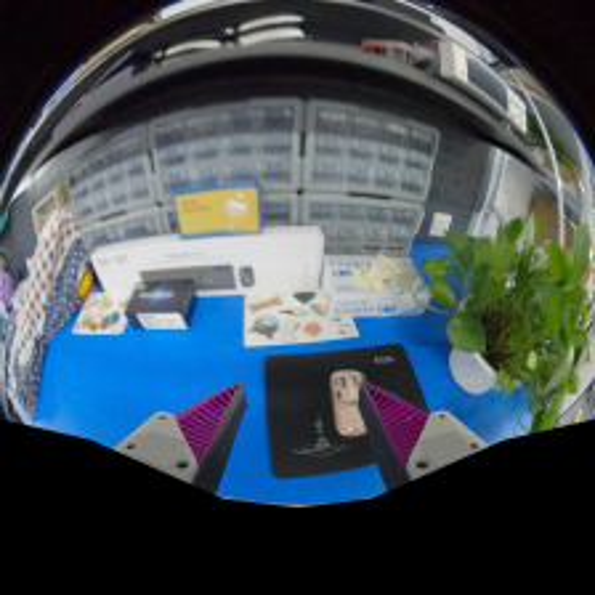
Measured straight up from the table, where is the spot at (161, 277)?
Its height is 62mm.
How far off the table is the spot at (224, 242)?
Its height is 131mm.
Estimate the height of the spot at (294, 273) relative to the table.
It's 56mm up.
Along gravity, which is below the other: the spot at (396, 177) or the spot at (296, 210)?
It's the spot at (296, 210).
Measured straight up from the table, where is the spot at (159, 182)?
Its height is 250mm.
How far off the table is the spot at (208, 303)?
It's 0mm up.
